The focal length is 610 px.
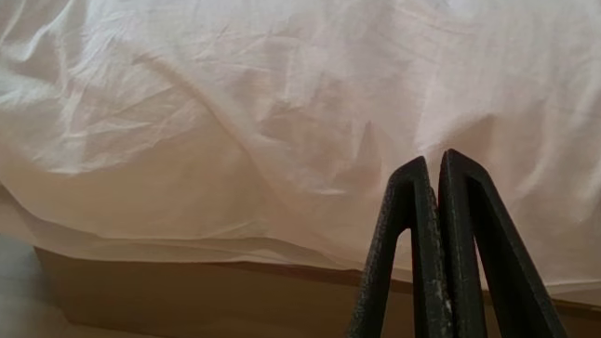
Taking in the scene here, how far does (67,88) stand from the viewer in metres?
0.552

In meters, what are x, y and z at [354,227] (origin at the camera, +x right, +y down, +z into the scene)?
(0.049, 0.052, 0.549)

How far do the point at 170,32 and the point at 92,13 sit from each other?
7.4cm

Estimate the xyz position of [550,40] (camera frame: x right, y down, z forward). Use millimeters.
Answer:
(204, -106, 487)

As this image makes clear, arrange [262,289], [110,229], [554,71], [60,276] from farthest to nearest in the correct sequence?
1. [60,276]
2. [262,289]
3. [110,229]
4. [554,71]

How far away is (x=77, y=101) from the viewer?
0.549 metres

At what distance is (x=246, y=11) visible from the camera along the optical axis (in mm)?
543

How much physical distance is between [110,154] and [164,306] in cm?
43.7

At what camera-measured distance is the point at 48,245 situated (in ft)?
2.339

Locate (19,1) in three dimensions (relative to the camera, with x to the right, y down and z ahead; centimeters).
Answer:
(-23.9, -14.3, 57.0)

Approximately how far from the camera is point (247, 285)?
2.766ft

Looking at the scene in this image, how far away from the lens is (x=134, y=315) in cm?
95.8

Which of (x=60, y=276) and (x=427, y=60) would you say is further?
(x=60, y=276)

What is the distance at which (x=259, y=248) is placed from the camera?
25.64 inches

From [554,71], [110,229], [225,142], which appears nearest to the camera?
[554,71]

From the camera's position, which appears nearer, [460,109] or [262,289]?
[460,109]

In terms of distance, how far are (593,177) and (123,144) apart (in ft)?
1.280

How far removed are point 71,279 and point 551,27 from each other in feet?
2.434

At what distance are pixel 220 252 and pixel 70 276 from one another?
14.44 inches

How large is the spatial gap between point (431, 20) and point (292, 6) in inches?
4.70

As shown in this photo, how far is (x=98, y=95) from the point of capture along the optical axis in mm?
543

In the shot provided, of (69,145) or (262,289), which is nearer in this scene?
(69,145)

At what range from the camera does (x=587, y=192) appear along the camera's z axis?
471mm
